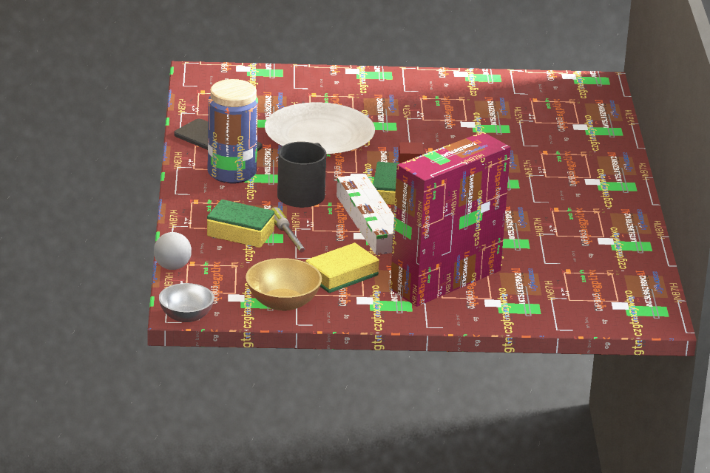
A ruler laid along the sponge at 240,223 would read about 0.10 m.
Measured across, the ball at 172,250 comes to 0.06 m.
